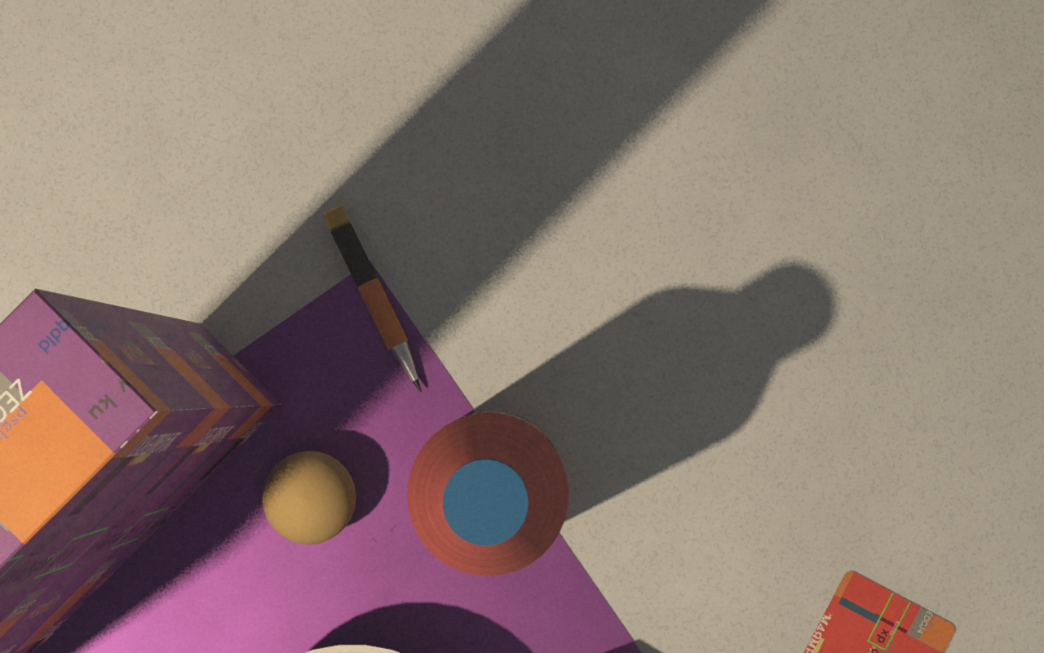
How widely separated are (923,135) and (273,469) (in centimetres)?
31.9

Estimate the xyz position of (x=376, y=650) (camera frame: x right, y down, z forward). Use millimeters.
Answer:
(-60, 134, 814)

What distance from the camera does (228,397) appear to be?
73.1 cm

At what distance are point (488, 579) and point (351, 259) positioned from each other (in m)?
0.152

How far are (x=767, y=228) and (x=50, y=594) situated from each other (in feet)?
1.134

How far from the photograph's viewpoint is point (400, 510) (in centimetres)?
86.3

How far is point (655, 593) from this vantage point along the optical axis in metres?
0.862

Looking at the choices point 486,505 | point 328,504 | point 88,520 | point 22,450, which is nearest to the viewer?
point 22,450

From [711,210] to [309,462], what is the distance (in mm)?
207

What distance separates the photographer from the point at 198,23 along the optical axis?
0.870 metres

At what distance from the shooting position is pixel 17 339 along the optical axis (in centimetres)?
57.0

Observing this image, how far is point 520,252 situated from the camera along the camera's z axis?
86.7 centimetres

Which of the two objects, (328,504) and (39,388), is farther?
(328,504)

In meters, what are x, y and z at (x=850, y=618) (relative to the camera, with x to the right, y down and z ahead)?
(0.143, 0.127, 0.861)

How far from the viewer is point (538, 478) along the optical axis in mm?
721

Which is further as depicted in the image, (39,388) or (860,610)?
(860,610)

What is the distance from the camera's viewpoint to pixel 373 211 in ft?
2.847
